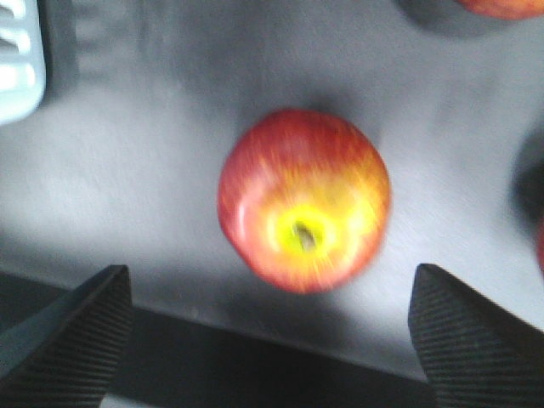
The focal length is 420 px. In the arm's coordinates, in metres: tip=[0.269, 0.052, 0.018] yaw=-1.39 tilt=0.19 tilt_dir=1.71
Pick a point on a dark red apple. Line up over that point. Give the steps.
Dark red apple: pixel (305, 200)
Going straight down, the gripper lands at: (294, 244)
Error right in the image ~ 0.003 m
Error up in the image ~ 0.017 m
Image right, in the arm's axes = (cos(yaw), sin(yaw)) = (cos(-1.39), sin(-1.39)) = (0.180, -0.984)
Image up, in the arm's axes = (-sin(yaw), cos(yaw)) = (0.984, 0.180)
Move = error right * image right + error up * image up = 0.003 * (0.180, -0.984) + 0.017 * (0.984, 0.180) = (0.017, 0.000) m
Target = tip + move = (0.269, 0.052) + (0.017, 0.000) = (0.286, 0.052) m
Length of the move = sqrt(0.017**2 + 0.000**2) = 0.017 m
Lined up before the move (within 0.02 m)? 0.017 < 0.02, so yes
